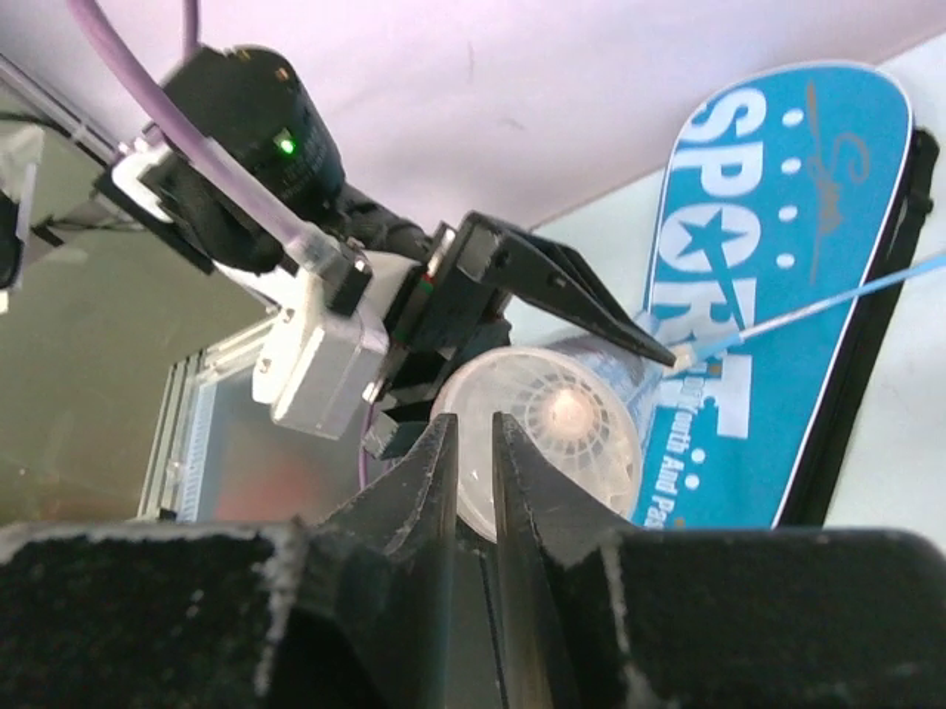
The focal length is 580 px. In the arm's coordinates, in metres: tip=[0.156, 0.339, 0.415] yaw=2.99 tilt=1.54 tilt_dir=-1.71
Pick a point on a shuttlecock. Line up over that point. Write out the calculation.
Shuttlecock: pixel (559, 411)
Going straight down, the gripper lands at: (703, 665)
Gap right in the picture ≈ 0.011 m (as if seen from straight overhead; perspective puts the point's pixel left of the landing spot)
Gap up in the picture ≈ 0.024 m
Picture right, in the arm's axes = (cos(yaw), sin(yaw)) = (cos(2.99), sin(2.99)) = (-0.989, 0.151)
Picture up, in the arm's axes = (-sin(yaw), cos(yaw)) = (-0.151, -0.989)
Move = gap right × picture right + gap up × picture up = 0.011 × (-0.989, 0.151) + 0.024 × (-0.151, -0.989) = (-0.015, -0.022) m
Goal = tip + move = (0.156, 0.339) + (-0.015, -0.022) = (0.141, 0.317) m
Distance to move = √((-0.015)² + (-0.022)²) = 0.027 m
Lined up before the move (within 0.02 m)? 0.027 ≥ 0.02, so no
